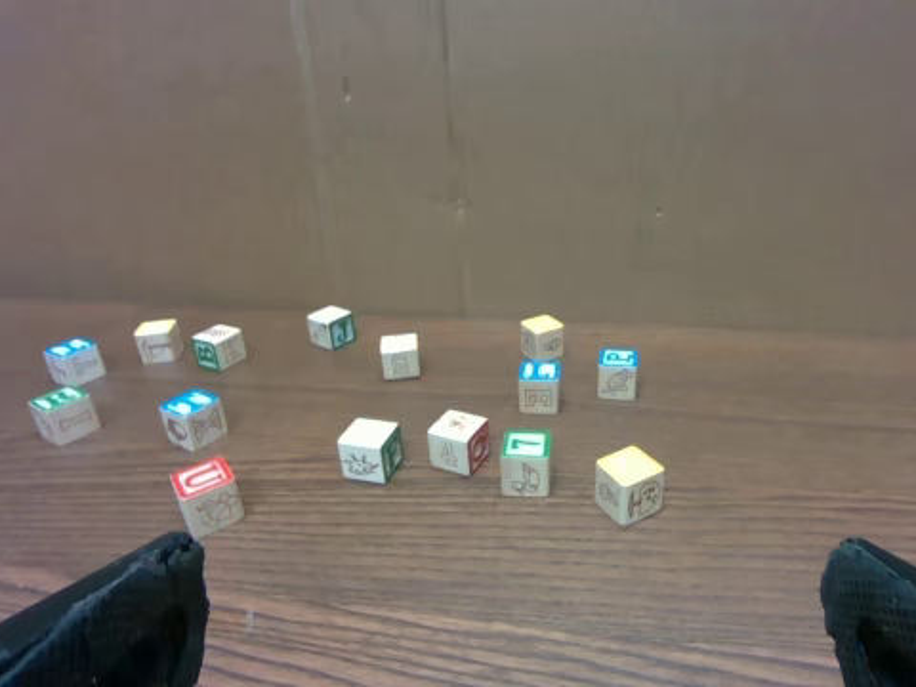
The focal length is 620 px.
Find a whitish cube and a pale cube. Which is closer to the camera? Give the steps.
Whitish cube: at (62, 409), depth ≈ 44.8 cm
Pale cube: at (630, 476), depth ≈ 35.8 cm
Comparison: 35.8 < 44.8
Closer to the camera: pale cube
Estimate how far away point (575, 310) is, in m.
0.634
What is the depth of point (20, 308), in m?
0.705
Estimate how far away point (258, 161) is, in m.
0.626
